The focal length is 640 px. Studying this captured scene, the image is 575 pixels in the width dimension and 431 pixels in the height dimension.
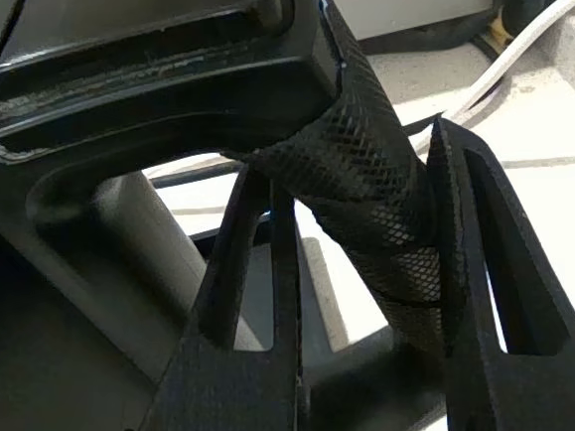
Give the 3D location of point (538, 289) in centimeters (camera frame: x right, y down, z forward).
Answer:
(3.5, 1.0, 8.9)

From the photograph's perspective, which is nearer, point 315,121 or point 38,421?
point 315,121

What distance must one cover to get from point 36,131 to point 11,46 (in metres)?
0.013

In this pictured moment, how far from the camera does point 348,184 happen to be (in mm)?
97

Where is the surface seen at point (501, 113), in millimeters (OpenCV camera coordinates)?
(129, -61, 381)

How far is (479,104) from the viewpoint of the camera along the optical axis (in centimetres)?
38.6

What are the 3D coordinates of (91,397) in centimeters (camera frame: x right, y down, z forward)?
(-3.3, 3.1, 11.3)

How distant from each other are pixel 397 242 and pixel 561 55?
0.334m

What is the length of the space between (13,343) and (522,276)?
0.247 ft

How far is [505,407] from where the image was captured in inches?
2.85

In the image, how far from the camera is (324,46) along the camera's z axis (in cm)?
8.5

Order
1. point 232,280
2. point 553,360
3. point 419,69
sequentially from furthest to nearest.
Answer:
1. point 419,69
2. point 232,280
3. point 553,360

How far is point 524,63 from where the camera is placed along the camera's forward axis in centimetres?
40.9

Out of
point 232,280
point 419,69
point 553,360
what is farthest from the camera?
point 419,69

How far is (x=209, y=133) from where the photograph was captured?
8.6 cm

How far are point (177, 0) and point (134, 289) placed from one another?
0.050 m

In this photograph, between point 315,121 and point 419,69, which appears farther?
point 419,69

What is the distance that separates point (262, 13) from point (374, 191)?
3.3 centimetres

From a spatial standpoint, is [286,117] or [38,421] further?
[38,421]

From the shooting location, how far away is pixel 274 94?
0.083m

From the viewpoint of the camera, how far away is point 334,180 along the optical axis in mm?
95

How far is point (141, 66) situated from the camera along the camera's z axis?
82mm

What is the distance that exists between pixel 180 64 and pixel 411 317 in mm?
72
